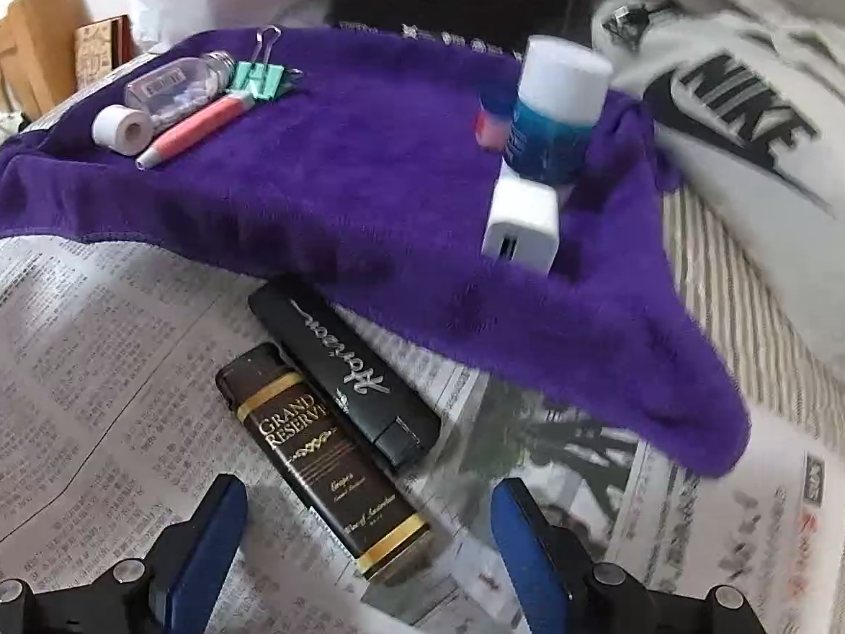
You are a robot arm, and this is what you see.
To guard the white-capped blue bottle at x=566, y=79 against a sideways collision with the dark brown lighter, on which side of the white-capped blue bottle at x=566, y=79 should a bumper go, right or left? Left
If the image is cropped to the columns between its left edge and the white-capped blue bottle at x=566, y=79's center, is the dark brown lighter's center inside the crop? Yes
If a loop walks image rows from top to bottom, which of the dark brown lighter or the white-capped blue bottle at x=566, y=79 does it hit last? The dark brown lighter
